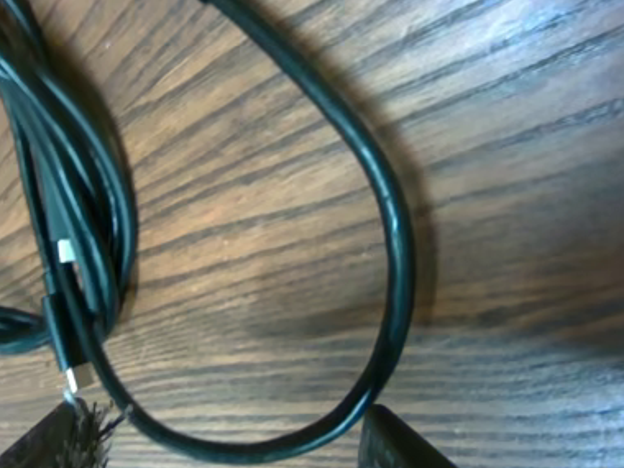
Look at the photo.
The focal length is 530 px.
Input: What depth would a depth sensor at the camera report for the spot at pixel (610, 212)?
Output: It's roughly 8.9 cm from the lens.
Input: What distance separates the spot at pixel (243, 92) from the camera?
Output: Roughly 11.3 cm.
Input: Give an estimate of the distance between the spot at pixel (610, 212) and the spot at pixel (284, 69).
Output: approx 6.0 cm
Input: what's the gap in depth from the spot at pixel (314, 28) to the spot at pixel (63, 196)
Output: My estimate is 3.8 cm.
Input: Let me know the depth of the spot at pixel (495, 270).
Output: It's 10.1 cm away.
Input: Between the spot at pixel (314, 28) and the spot at pixel (238, 222), what's the distance?
Output: My estimate is 4.8 cm.
Input: Which is nearer to us in this shot, the spot at pixel (238, 222) or the spot at pixel (284, 69)?
Output: The spot at pixel (284, 69) is in front.
Input: Estimate how far the spot at pixel (63, 196) lies from the spot at pixel (243, 92) in the physical scene.
Output: It's about 6.3 cm.
